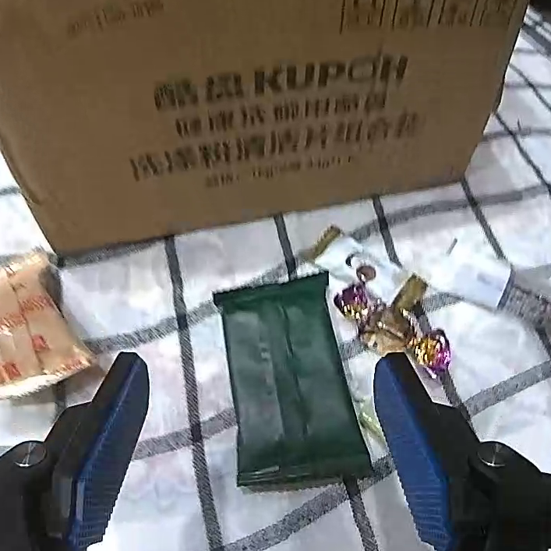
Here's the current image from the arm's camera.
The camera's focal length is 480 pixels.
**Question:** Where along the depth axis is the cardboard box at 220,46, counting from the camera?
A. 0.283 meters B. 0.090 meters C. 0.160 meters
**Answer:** C

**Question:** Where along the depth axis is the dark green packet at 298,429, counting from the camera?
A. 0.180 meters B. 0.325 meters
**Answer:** A

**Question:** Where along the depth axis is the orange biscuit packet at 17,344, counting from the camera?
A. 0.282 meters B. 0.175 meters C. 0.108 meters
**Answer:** B

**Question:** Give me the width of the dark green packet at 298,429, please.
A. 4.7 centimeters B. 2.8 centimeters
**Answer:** A

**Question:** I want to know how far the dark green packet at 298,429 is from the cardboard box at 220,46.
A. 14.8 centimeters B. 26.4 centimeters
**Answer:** A

